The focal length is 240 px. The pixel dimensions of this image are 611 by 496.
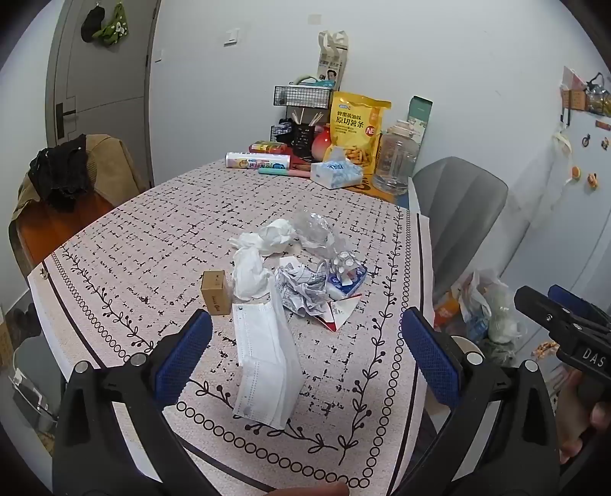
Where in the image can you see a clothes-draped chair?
(68, 183)

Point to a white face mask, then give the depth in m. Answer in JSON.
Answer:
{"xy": [264, 359], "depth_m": 0.213}

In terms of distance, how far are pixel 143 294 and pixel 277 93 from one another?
0.97 metres

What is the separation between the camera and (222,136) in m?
1.26

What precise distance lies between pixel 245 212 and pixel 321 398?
0.38 m

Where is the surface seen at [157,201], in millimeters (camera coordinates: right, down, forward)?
(-353, -104, 476)

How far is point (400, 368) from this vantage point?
0.754 ft

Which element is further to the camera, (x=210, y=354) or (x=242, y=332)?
(x=242, y=332)

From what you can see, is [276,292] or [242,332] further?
[276,292]

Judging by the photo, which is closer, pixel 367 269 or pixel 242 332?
pixel 242 332

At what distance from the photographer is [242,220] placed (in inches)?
17.53

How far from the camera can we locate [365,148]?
2.439ft

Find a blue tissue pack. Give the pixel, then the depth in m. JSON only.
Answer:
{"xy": [347, 278], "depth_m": 0.321}

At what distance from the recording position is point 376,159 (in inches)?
31.09

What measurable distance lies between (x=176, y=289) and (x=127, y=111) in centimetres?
180.0

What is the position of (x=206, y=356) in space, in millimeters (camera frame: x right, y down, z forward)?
(-105, 120, 215)

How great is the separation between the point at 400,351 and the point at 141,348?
0.31 metres

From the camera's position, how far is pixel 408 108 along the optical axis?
838mm

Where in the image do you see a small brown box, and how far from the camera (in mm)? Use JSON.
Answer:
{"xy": [215, 292], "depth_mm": 241}

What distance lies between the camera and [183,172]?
1.51 metres

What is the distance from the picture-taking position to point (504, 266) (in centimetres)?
98.5
